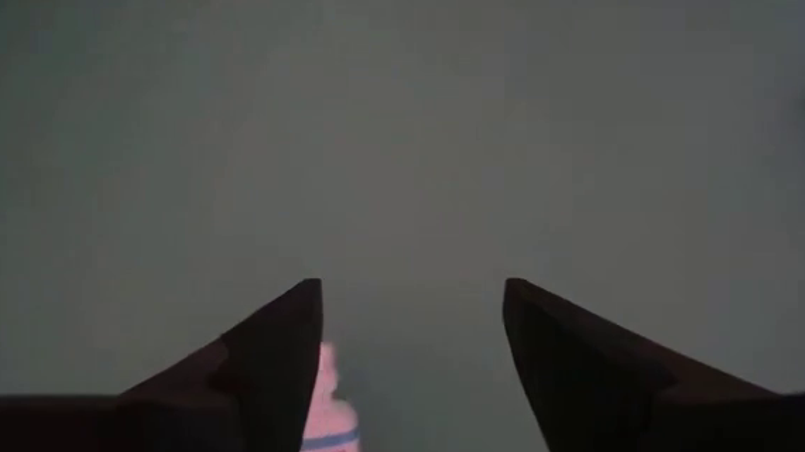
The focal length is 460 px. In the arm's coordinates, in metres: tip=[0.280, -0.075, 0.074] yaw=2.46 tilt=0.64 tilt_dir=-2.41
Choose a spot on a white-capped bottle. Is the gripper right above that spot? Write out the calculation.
White-capped bottle: at (329, 451)
Where the gripper would land: (374, 324)
Offset right in the picture: about -0.019 m
Offset up in the picture: about -0.042 m
Picture right, in the arm's axes = (cos(yaw), sin(yaw)) = (cos(2.46), sin(2.46)) = (-0.777, 0.630)
Picture up, in the arm's axes = (-sin(yaw), cos(yaw)) = (-0.630, -0.777)
Move = offset right * picture right + offset up * picture up = -0.019 * (-0.777, 0.630) + (-0.042) * (-0.630, -0.777) = (0.041, 0.021) m
Goal = tip + move = (0.280, -0.075) + (0.041, 0.021) = (0.321, -0.054) m
Distance to move = sqrt(0.041^2 + 0.021^2) = 0.046 m
Lined up (within 0.02 m)? 0.046 >= 0.02, so no
